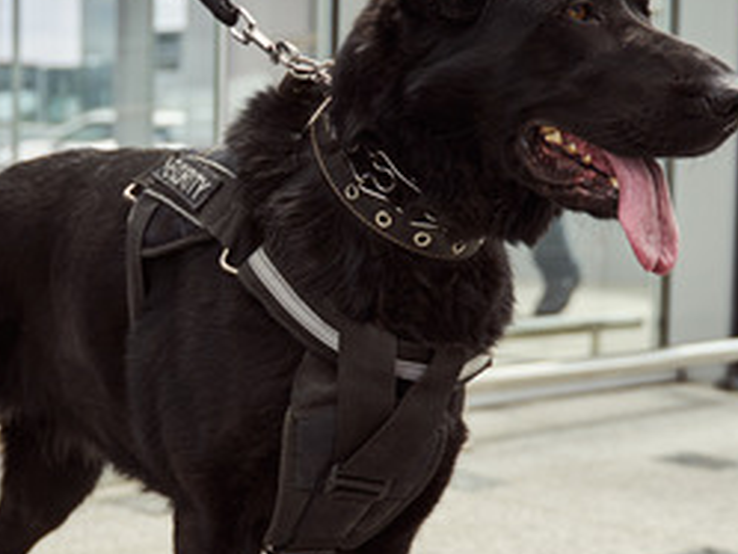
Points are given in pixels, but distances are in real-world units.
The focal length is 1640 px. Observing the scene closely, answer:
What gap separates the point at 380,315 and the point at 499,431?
2909mm

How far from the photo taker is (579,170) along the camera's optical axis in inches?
55.7

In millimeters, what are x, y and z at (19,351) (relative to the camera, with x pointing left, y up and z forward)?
(401, -84, 1851)

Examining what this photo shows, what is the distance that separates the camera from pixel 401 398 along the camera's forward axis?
1437 millimetres

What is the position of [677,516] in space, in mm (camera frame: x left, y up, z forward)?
(-619, -489, 3396)

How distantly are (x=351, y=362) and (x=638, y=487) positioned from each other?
238 cm

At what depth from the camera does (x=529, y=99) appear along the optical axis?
141 cm

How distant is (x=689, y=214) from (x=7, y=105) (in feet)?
7.31

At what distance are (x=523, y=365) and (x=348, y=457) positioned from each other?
3.12m

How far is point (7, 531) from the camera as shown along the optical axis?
1.99m

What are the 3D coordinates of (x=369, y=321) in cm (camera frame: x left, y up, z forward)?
(0, -4, 143)

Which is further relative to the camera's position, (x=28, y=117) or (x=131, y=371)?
(x=28, y=117)

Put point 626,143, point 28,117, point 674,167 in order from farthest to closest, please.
point 674,167 > point 28,117 > point 626,143

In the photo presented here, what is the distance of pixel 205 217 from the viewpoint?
1.53 m

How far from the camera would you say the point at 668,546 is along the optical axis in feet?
10.2

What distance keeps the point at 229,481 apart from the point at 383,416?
157 millimetres

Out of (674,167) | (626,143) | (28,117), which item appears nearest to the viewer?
(626,143)

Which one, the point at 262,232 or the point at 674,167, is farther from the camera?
the point at 674,167

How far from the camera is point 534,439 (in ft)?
13.9

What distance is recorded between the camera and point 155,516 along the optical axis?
10.1 feet

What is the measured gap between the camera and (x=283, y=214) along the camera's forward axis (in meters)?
1.47

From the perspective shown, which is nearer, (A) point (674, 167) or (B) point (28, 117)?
(B) point (28, 117)

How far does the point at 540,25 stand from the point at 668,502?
228 cm
